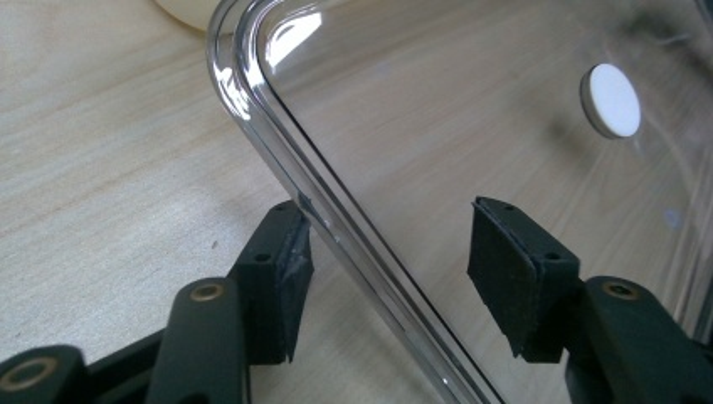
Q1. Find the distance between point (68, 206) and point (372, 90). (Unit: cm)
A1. approximately 11.2 centimeters

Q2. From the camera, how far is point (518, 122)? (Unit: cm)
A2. approximately 18.2 centimeters

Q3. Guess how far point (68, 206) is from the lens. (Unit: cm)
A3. approximately 9.6 centimeters

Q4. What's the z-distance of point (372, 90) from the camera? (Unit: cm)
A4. approximately 15.3 centimeters

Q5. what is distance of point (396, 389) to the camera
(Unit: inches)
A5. approximately 4.3 inches

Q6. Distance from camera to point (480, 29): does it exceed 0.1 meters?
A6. yes

